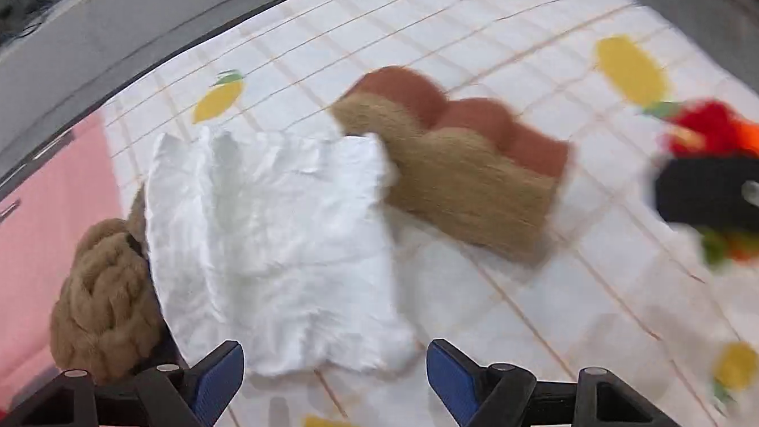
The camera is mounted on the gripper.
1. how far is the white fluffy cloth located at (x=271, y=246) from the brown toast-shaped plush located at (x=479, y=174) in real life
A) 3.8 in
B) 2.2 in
A
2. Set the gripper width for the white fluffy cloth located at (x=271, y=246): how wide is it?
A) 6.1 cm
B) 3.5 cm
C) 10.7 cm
C
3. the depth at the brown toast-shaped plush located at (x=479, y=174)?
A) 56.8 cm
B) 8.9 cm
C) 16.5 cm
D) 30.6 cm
C
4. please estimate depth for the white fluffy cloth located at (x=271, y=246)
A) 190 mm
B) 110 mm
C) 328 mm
A
